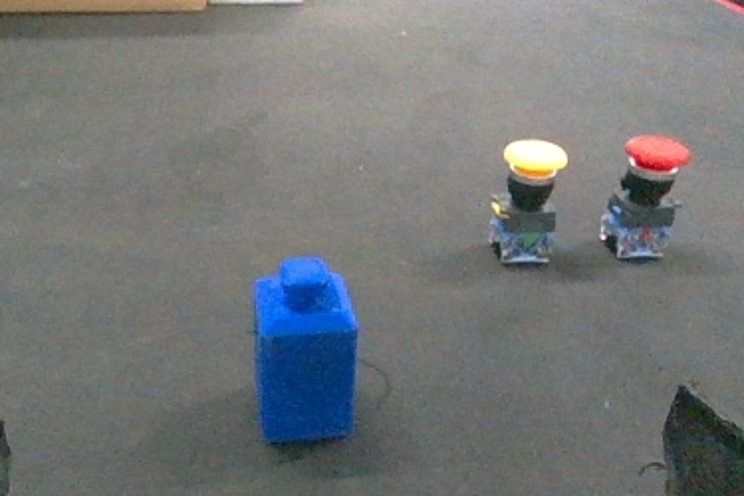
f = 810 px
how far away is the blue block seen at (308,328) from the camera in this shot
370 mm

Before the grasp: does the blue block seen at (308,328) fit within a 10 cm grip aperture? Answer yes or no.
yes

